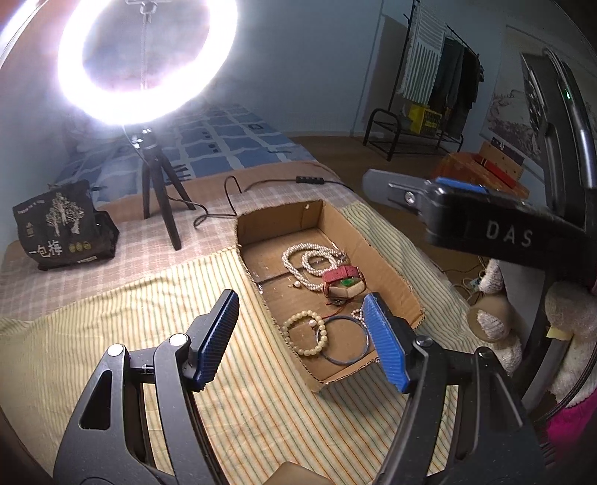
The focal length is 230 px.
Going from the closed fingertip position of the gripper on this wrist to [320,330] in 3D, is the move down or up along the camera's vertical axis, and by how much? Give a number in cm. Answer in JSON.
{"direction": "down", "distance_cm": 8.7}

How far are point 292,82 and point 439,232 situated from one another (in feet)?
6.030

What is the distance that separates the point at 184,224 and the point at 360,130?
2131 millimetres

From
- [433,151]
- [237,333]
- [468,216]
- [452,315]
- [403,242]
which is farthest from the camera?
[433,151]

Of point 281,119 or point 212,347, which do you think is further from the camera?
point 281,119

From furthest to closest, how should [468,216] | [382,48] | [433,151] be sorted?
[433,151] > [382,48] > [468,216]

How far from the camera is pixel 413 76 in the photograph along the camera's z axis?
1.390m

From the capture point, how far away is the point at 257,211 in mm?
349

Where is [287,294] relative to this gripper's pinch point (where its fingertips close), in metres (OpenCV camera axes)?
(-0.016, 0.049, 0.185)

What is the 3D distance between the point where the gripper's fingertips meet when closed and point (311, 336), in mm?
168

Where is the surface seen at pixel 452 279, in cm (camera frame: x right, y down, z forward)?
(66.6, 19.2, 82.6)

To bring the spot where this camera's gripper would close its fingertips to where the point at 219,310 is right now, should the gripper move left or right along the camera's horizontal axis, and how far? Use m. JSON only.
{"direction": "left", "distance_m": 0.036}

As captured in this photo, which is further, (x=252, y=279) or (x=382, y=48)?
(x=382, y=48)

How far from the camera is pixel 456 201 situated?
61 mm

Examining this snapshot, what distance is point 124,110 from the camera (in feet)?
0.692

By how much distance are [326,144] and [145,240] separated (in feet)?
5.568

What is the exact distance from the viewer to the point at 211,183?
0.510 metres

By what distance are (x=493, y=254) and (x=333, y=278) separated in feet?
0.754

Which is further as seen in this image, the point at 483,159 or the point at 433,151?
the point at 433,151

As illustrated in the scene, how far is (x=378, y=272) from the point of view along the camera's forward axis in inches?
12.60

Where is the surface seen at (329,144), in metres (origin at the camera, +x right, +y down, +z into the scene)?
(0.251, -0.750, 1.793)

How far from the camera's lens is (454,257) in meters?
0.934

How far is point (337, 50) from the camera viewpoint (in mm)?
1402

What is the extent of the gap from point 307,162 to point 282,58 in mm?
1237

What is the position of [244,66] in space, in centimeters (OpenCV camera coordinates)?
(-36.8, -115.1, 122.7)

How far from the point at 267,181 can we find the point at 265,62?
4.327 feet

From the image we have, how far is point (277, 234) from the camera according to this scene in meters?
0.394
